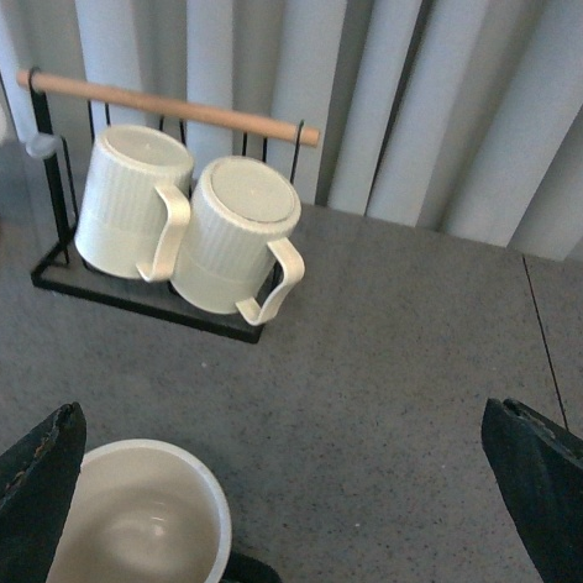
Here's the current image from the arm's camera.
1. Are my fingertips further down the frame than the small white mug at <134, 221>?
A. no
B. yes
B.
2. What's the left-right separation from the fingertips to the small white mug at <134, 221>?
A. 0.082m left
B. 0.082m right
A.
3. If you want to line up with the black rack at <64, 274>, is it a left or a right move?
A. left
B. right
A.
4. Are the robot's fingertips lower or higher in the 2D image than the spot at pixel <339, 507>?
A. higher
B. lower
A.
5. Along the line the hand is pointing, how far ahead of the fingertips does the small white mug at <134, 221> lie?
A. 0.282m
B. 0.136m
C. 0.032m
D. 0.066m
A.
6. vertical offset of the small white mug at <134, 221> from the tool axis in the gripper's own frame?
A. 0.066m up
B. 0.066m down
B.
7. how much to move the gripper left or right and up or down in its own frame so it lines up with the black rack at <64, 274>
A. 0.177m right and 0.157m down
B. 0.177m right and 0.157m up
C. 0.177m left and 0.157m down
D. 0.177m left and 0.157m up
C.
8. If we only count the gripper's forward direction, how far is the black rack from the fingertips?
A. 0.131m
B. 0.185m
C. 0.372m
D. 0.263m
C.
